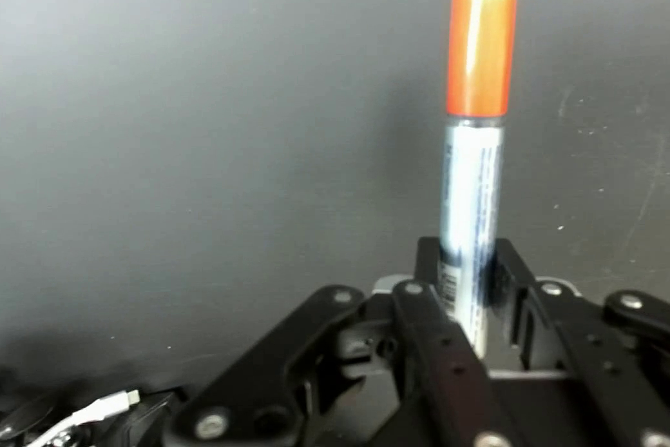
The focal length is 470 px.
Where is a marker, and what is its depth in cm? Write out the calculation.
Location: (464, 168)
Endpoints: (444, 166), (500, 170)
Apparent size = sqrt((500 - 444)**2 + (170 - 166)**2) = 56 px
Physical size ~ 1.8 cm
Depth = focal length * physical size / apparent size = 470 * 1.8 / 56 = 15.1 cm
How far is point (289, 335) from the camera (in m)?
0.106
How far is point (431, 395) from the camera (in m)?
0.083
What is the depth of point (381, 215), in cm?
25.3
